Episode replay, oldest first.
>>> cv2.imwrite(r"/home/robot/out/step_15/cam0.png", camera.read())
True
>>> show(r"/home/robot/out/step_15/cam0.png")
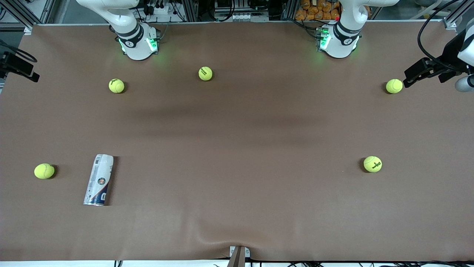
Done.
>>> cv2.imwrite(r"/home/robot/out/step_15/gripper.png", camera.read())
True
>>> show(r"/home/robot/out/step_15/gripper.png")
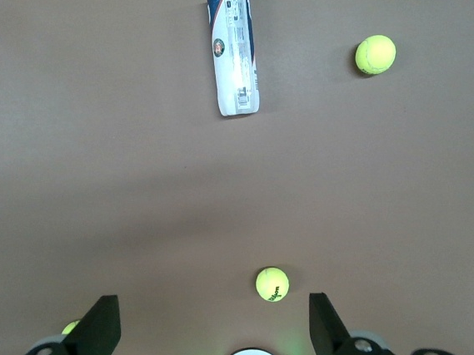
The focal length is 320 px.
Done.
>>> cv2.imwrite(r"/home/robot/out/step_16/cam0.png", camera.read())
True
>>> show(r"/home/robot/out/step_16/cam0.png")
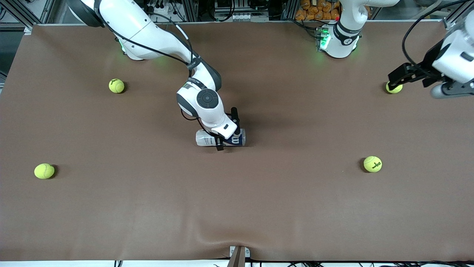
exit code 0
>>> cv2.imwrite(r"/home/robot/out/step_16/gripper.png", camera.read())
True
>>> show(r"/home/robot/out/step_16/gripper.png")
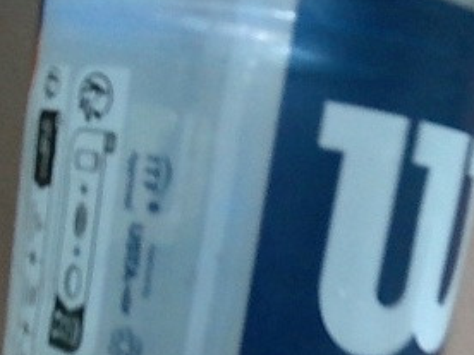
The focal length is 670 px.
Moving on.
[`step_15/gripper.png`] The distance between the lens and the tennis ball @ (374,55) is 0.555 m.
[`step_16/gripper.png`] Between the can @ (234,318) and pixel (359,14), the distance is 0.039 m.
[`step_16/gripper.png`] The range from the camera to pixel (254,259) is 0.080 m.
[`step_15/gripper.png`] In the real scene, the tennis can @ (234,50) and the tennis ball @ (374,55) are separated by 0.243 m, point to point.
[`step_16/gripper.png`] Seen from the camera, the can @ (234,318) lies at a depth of 0.079 m.
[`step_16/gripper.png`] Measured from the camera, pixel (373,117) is 0.082 m away.
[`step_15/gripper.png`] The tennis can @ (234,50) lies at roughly 0.541 m from the camera.
